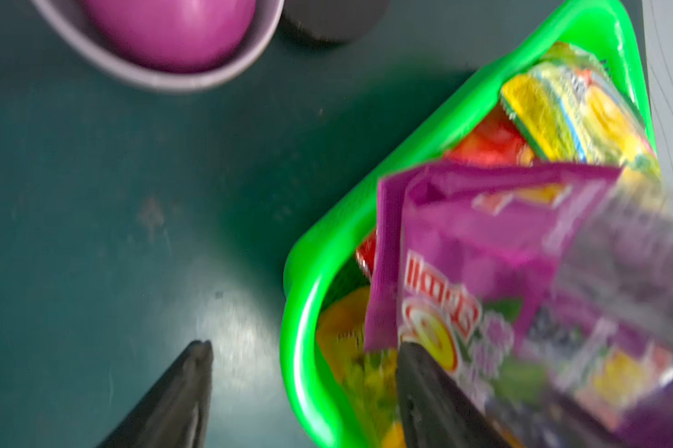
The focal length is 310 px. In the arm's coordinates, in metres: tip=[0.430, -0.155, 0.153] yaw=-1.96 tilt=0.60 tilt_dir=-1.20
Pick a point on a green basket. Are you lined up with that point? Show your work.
Green basket: pixel (590, 22)
Spot straight below the gripper: (219, 249)
Error right in the image ~ 0.273 m
Error up in the image ~ 0.159 m
Image right, in the arm's axes = (cos(yaw), sin(yaw)) = (cos(-1.96), sin(-1.96)) = (-0.379, -0.925)
Image up, in the arm's axes = (-sin(yaw), cos(yaw)) = (0.925, -0.379)
Move = error right * image right + error up * image up = 0.273 * (-0.379, -0.925) + 0.159 * (0.925, -0.379) = (0.044, -0.313) m
Target = tip + move = (0.430, -0.155) + (0.044, -0.313) = (0.474, -0.468) m
Length of the move = sqrt(0.044**2 + (-0.313)**2) = 0.316 m
Lined up (within 0.02 m)? 0.316 >= 0.02, so no
